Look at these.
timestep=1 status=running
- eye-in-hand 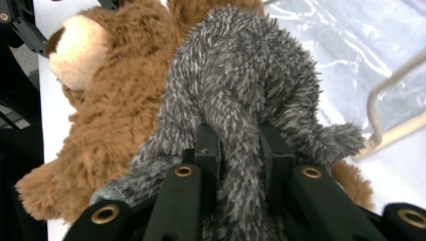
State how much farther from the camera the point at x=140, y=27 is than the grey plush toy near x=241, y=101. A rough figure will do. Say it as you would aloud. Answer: Three inches.
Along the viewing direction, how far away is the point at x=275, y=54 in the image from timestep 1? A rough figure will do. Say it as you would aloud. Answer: Four inches.
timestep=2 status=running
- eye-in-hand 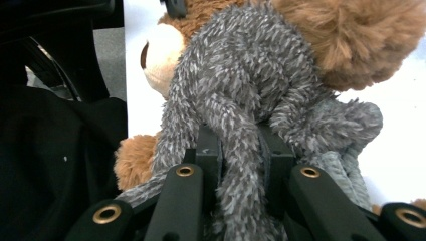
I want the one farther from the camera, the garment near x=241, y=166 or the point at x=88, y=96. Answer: The point at x=88, y=96.
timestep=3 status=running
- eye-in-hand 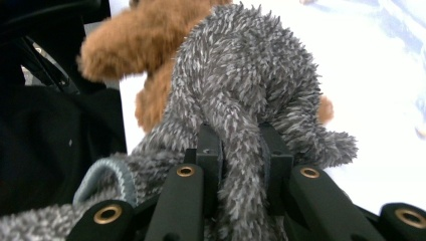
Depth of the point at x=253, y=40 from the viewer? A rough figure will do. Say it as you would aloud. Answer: Four inches.
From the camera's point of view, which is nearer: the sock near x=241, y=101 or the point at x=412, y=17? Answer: The sock near x=241, y=101.
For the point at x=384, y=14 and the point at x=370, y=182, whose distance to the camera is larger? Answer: The point at x=384, y=14.
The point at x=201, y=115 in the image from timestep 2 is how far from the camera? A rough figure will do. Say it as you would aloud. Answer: Four inches.
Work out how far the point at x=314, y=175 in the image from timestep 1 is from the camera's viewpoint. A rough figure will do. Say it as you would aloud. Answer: Three inches.
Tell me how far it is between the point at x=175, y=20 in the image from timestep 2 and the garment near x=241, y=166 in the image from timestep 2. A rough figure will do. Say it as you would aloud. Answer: Five inches.
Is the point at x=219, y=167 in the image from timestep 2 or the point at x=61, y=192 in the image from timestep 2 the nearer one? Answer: The point at x=219, y=167 in the image from timestep 2.
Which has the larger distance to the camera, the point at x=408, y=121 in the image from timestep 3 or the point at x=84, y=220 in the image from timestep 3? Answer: The point at x=408, y=121 in the image from timestep 3.
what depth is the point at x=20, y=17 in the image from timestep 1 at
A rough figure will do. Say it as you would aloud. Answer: Eight inches.
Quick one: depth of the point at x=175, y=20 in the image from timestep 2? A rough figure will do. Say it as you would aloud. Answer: Seven inches.
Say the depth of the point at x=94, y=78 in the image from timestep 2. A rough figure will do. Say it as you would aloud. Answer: Nineteen inches.
